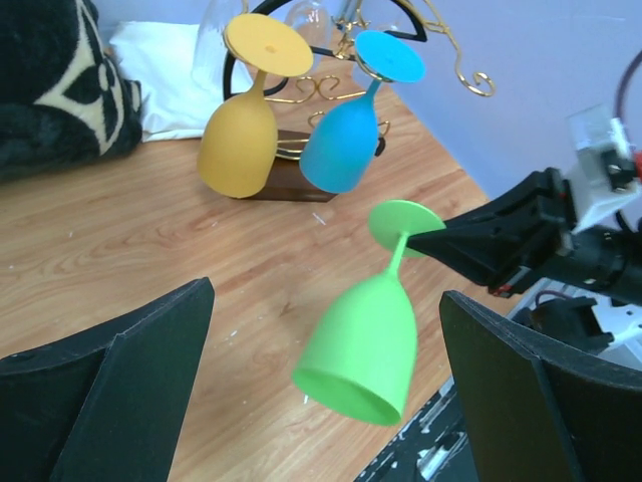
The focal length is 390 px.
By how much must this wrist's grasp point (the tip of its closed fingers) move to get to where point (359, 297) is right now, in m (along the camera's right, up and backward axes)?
(0.024, -0.020, -0.139)

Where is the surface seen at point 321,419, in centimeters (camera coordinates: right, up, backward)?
(-0.7, -20.1, -45.0)

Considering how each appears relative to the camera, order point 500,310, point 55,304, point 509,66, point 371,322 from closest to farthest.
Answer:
point 371,322, point 55,304, point 500,310, point 509,66

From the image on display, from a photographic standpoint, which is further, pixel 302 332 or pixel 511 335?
pixel 302 332

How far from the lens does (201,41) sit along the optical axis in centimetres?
65.3

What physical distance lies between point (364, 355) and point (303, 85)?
0.621m

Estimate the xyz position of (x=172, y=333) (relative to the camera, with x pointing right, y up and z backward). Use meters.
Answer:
(-0.045, -0.026, -0.113)

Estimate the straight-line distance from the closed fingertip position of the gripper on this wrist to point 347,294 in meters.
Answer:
0.149

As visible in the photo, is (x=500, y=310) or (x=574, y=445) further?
(x=500, y=310)

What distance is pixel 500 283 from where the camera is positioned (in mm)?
333

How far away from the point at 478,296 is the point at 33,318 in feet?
1.973

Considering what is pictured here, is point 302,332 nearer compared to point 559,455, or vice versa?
point 559,455

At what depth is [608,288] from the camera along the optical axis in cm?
31.1

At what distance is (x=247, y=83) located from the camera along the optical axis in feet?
2.105

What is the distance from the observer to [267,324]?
482 mm

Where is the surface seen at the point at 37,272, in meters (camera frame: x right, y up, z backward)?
(-0.310, -0.030, -0.414)

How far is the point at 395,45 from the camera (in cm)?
38.9

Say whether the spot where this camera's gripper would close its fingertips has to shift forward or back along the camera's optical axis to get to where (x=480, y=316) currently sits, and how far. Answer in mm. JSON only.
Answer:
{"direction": "back", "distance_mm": 38}

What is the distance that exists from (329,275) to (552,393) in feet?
1.571

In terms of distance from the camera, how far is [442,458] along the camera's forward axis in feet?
1.574

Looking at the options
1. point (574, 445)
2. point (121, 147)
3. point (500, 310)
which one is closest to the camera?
point (574, 445)

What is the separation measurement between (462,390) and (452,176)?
0.713m

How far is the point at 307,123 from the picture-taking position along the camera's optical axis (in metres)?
0.696

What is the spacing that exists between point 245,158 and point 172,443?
0.318m

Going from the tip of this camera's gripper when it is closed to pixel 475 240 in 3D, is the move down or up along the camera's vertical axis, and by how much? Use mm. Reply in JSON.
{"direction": "up", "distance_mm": 22}

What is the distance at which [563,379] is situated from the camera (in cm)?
7.2

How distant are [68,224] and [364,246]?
390 millimetres
